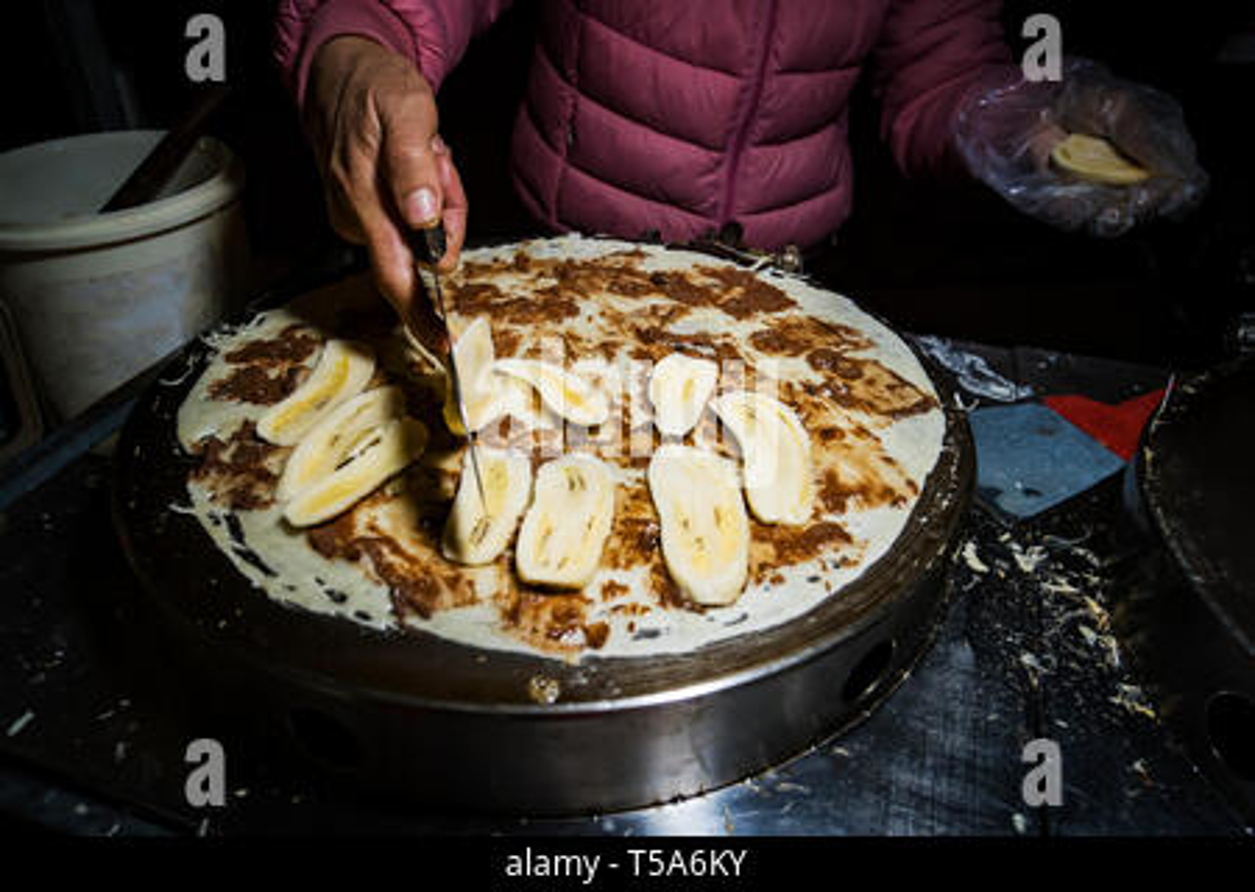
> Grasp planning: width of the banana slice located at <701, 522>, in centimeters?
4 centimeters
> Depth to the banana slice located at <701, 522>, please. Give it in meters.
0.46 meters
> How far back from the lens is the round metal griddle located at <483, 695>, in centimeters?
38 centimeters
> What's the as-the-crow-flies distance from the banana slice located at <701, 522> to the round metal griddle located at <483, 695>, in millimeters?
132 millimeters
